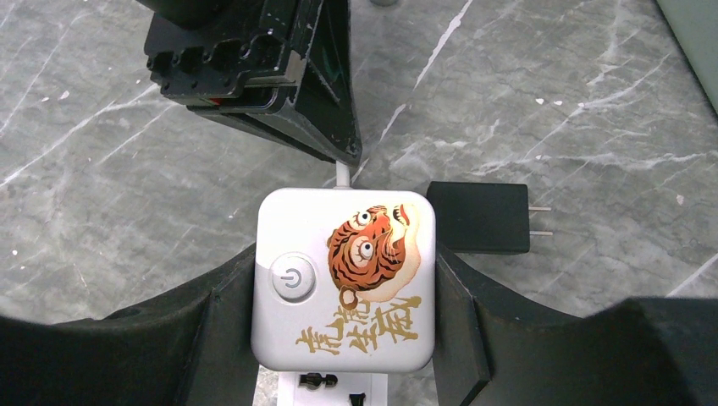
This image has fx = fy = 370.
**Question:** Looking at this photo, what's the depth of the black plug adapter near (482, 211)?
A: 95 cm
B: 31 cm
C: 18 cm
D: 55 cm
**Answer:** C

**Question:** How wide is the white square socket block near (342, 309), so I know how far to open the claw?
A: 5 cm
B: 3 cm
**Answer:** A

